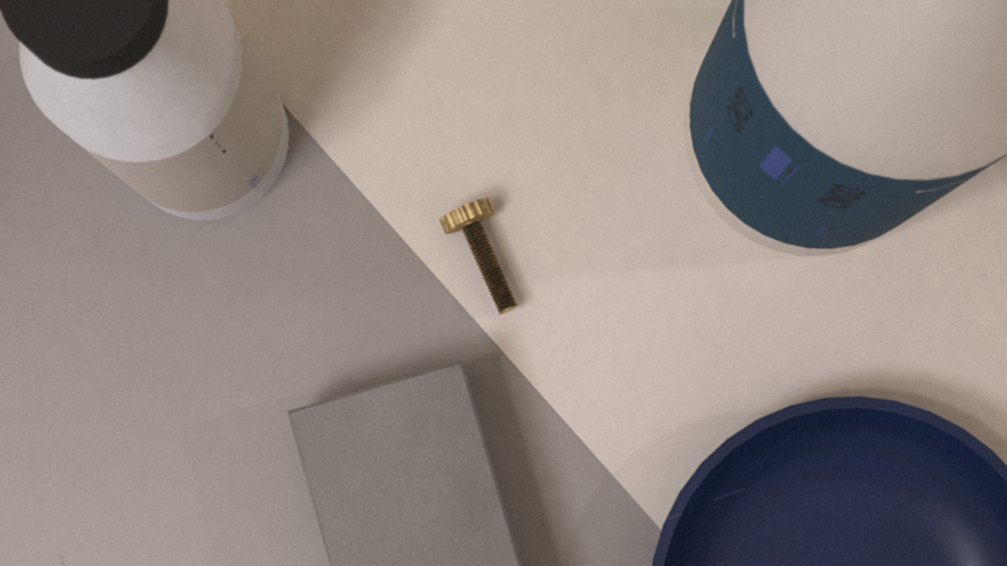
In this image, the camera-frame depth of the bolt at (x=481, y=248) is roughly forty-six centimetres.
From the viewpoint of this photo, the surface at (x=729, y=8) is thirty-nine centimetres away.
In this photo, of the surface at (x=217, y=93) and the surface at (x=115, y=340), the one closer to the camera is the surface at (x=217, y=93).
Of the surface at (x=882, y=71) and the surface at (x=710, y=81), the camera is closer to the surface at (x=882, y=71).
